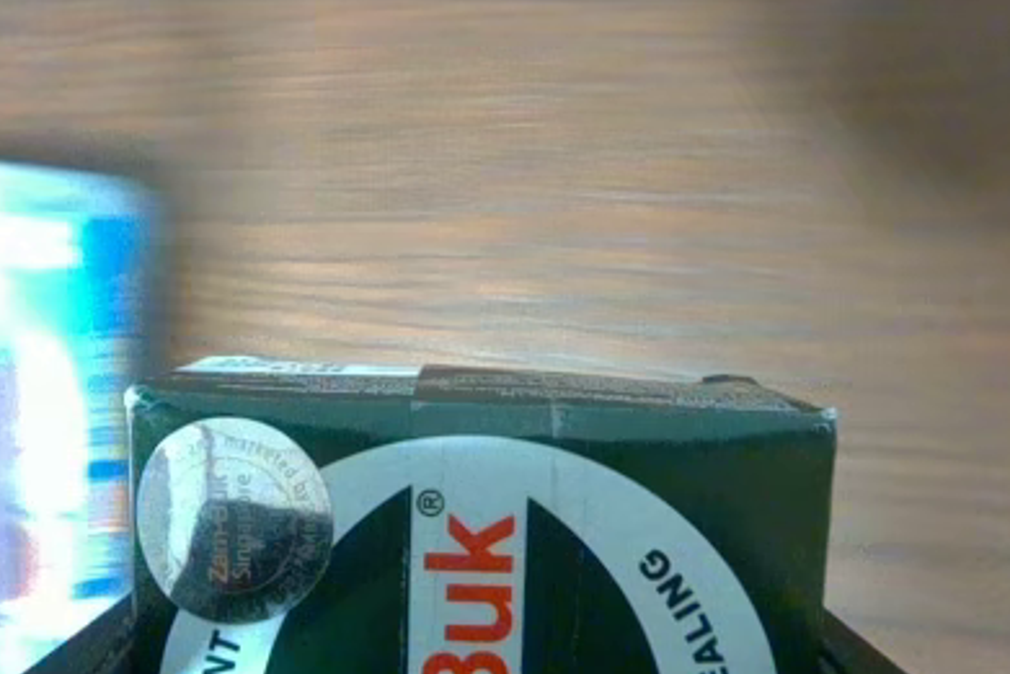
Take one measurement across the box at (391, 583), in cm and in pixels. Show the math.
Real size ≈ 5.9 cm
Edges: (135, 583), (822, 583)
Apparent size = 822 - 135 = 687 px
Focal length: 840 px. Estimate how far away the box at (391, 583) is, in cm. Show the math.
Distance = focal length · real size / apparent size = 840 · 5.9 / 687 = 7.2 cm
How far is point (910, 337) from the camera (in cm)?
18.6
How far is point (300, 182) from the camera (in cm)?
24.6
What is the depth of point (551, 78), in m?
0.212
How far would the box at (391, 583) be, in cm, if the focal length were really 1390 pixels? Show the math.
Distance = focal length · real size / apparent size = 1390 · 5.9 / 687 = 11.9 cm
